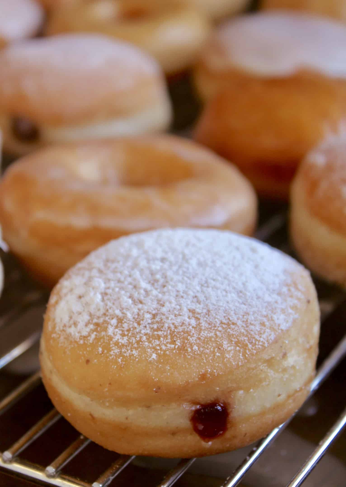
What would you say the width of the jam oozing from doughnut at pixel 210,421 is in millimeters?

12

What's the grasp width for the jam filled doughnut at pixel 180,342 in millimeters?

89

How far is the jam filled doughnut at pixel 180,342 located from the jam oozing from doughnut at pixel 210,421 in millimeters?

26

